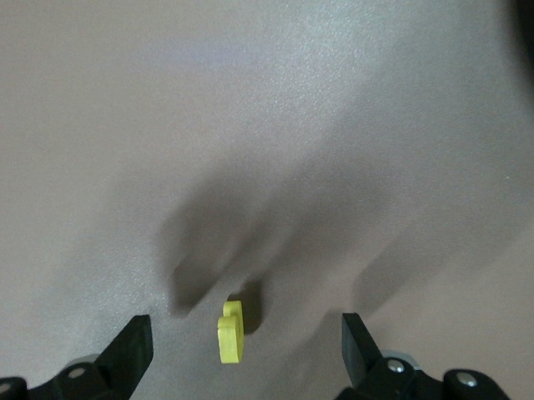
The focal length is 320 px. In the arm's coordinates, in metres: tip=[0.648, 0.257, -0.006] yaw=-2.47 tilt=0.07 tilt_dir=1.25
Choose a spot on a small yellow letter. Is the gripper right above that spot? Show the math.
Small yellow letter: pixel (231, 332)
Going straight down, the gripper lands at: (247, 318)
Gap right in the image ≈ -0.005 m
Gap up in the image ≈ 0.005 m (measured parallel to the ground, though from here the point appears below the landing spot)
Image right, in the arm's axes = (cos(yaw), sin(yaw)) = (cos(-2.47), sin(-2.47)) = (-0.783, -0.622)
Image up, in the arm's axes = (-sin(yaw), cos(yaw)) = (0.622, -0.783)
Move = gap right · image right + gap up · image up = -0.005 · (-0.783, -0.622) + 0.005 · (0.622, -0.783) = (0.007, -0.001) m
New position = tip + move = (0.648, 0.257) + (0.007, -0.001) = (0.655, 0.256) m
Distance to move = √(0.007² + (-0.001)²) = 0.007 m
Lined up (within 0.02 m)? 0.007 < 0.02, so yes
